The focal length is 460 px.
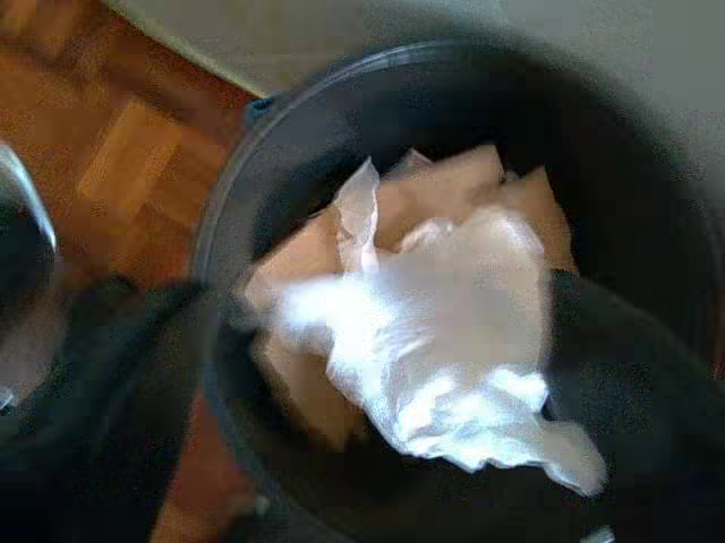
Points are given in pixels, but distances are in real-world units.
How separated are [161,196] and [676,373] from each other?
62.4cm

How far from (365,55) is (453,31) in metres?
0.053

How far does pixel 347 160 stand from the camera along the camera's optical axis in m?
0.345

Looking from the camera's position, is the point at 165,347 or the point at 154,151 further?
the point at 154,151

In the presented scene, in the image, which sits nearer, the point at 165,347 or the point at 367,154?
the point at 165,347

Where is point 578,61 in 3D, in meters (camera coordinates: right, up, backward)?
(0.120, 0.113, -0.247)

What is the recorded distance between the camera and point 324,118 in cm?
30.2

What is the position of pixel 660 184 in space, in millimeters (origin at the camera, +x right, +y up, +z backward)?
(174, 48, -261)

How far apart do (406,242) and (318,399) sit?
0.440 feet

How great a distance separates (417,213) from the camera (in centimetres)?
32.7

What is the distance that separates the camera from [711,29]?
194 mm

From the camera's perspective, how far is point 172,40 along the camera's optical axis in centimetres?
58.9

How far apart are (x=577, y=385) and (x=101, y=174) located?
63.7 cm

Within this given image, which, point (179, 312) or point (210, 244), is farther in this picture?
point (210, 244)

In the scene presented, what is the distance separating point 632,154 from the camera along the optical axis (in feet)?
0.866

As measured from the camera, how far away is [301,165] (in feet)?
1.046

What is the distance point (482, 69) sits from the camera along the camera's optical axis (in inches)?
10.92
